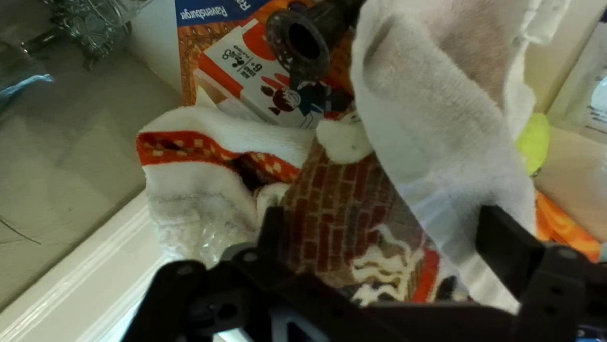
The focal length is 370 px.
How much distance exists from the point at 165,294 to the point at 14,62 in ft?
1.506

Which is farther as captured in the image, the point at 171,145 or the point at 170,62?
the point at 170,62

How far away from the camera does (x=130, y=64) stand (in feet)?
1.801

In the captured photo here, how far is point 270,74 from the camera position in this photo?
9.40 inches

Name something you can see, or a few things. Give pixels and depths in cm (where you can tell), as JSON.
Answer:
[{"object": "dark candlestick", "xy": [302, 39], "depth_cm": 19.3}, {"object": "puzzle box", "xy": [270, 81], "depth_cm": 23.7}, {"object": "red band", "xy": [204, 151]}]

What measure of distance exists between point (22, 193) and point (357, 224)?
0.473 m

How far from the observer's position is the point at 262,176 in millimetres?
247

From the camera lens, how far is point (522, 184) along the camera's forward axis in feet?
0.488

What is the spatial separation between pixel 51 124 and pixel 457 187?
52.6 cm

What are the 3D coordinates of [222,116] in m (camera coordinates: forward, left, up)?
(0.233, 0.051, 0.034)

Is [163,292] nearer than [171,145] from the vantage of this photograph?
Yes

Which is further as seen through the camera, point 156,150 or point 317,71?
point 156,150

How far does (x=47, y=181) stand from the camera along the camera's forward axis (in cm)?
47.1

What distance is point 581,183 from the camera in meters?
0.245

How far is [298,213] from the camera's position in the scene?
0.531 ft

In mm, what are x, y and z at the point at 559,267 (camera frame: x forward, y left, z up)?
(106, -74, -28)

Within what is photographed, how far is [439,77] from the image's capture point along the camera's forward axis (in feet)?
0.491

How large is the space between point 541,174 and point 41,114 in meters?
0.565
